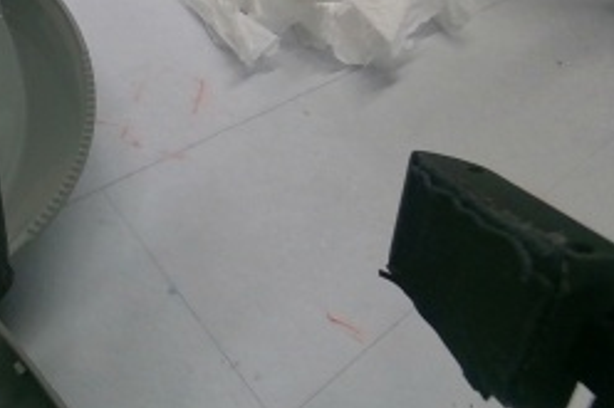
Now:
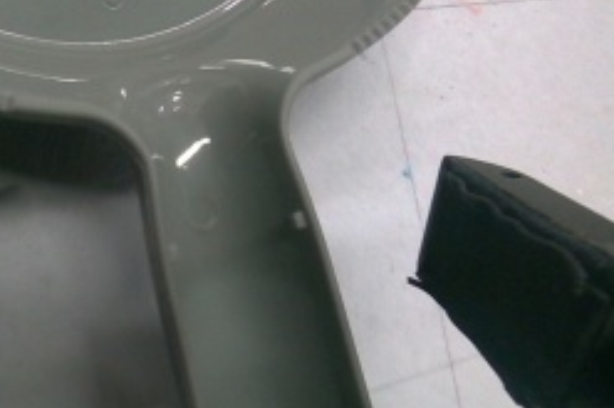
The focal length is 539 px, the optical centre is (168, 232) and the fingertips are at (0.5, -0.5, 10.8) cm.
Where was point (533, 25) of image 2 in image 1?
[229, 148]
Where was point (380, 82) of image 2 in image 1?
[123, 235]
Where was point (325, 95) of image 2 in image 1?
[81, 261]
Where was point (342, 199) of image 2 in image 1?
[123, 333]
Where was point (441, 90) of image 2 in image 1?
[176, 219]
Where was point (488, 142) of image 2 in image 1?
[231, 240]
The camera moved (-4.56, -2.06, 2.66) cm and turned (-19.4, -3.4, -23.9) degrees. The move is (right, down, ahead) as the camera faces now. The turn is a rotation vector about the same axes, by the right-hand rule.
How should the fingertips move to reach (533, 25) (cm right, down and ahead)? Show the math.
Match in image 1: (229, 148)
Lens distortion: small
With the camera's turn undone = (229, 148) rotated by (19.4, 3.4, 23.9) degrees = (343, -9)
Disparity in x = 343 - 533 = -190 px
Pixels from centre = 343 - 168 = 175 px
Depth = (focal length * move right - pixels from centre * move ahead) / disparity = (539 * (-4.56) - 175 * 2.66) / (-190) = (-2457.84 - 465.5) / (-190) = -2923.34 / (-190) = 15.4 cm
Right of the camera = (x - centre x) * depth / focal length = (533 - 168) * 15.4 / 539 = 10.4 cm
Down from the camera = (y - centre y) * depth / focal length = (25 - 232) * 15.4 / 539 = -5.9 cm
From the fingertips = (right, down, depth) - fingertips = (10.4, -5.9, 15.4) - (0.5, -0.5, 10.8) = (9.9, -5.4, 4.6) cm
If I closed now, would that point be between the fingertips? no
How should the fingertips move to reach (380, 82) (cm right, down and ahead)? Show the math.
Match in image 1: (123, 235)
Lens distortion: small
With the camera's turn undone = (123, 235) rotated by (19.4, 3.4, 23.9) degrees = (195, 38)
Disparity in x = 195 - 380 = -185 px
Pixels from centre = 195 - 168 = 27 px
Depth = (focal length * move right - pixels from centre * move ahead) / disparity = (539 * (-4.56) - 27 * 2.66) / (-185) = (-2457.84 - 71.82) / (-185) = -2529.66 / (-185) = 13.7 cm
Right of the camera = (x - centre x) * depth / focal length = (380 - 168) * 13.7 / 539 = 5.4 cm
Down from the camera = (y - centre y) * depth / focal length = (82 - 232) * 13.7 / 539 = -3.8 cm
From the fingertips = (right, down, depth) - fingertips = (5.4, -3.8, 13.7) - (0.5, -0.5, 10.8) = (4.9, -3.3, 2.9) cm
If I closed now, would that point be between the fingertips? no
